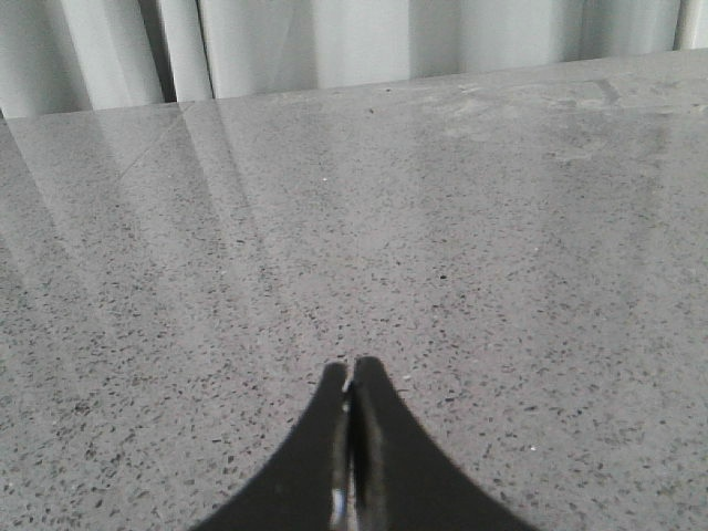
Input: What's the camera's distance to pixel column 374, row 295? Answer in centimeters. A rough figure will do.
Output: 26cm
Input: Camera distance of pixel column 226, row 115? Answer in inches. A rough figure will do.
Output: 23in
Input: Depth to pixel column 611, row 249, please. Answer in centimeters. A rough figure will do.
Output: 28cm
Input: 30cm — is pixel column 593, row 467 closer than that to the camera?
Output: Yes
